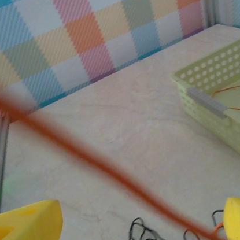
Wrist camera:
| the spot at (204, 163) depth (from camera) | 32cm. |
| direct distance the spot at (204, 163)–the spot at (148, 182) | 9cm. |
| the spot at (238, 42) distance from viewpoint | 40cm. |
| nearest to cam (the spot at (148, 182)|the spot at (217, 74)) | The spot at (148, 182). |
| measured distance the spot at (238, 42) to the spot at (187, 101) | 15cm. |
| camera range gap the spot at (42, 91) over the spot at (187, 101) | 31cm. |
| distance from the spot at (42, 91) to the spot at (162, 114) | 41cm. |
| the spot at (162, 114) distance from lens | 45cm. |
